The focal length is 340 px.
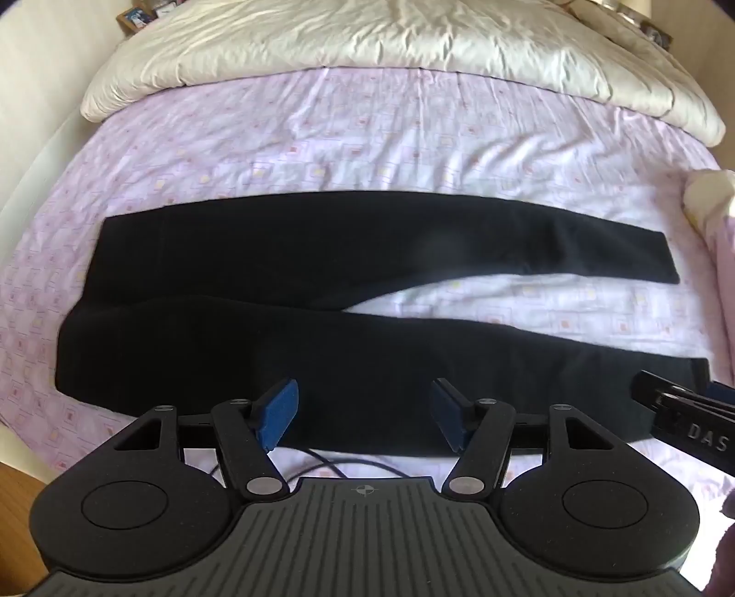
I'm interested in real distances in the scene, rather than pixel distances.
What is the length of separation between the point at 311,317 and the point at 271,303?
47mm

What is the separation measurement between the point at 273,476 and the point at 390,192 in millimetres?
368

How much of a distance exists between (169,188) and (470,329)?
43.8 centimetres

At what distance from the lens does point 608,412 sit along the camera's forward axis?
27.4cm

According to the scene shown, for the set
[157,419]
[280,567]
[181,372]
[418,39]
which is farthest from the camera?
[418,39]

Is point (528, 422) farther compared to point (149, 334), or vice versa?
point (149, 334)

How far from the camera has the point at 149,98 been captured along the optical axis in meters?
0.561

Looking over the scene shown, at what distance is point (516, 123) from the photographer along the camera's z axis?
45.9 centimetres

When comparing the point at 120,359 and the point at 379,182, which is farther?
the point at 379,182

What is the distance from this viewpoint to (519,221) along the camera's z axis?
1.196 feet

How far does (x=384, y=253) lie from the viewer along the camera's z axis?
35.4 centimetres

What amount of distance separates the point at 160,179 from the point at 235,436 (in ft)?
1.627

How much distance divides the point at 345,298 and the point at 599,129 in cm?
57.1

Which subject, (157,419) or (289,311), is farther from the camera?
(289,311)

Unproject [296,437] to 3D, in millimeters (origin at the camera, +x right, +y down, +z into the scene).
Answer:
(-62, 120, 284)

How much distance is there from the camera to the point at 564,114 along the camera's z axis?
0.480 m

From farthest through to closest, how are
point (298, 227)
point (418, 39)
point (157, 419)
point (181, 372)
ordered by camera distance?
point (418, 39) > point (298, 227) > point (181, 372) > point (157, 419)

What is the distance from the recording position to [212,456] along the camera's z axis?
0.826ft

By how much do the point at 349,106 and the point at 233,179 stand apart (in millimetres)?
219

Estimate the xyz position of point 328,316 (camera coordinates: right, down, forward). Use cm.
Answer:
(-3.5, 1.2, 31.7)

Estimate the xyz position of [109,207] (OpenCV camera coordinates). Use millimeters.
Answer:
(-405, -151, 407)

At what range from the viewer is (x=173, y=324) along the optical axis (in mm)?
309

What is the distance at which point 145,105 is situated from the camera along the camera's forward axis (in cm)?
55.0
